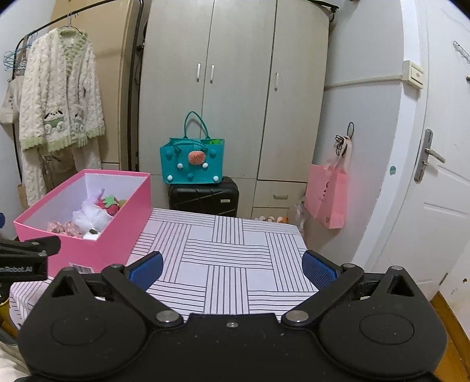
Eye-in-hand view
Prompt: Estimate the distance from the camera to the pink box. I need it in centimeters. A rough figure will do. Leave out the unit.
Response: 32

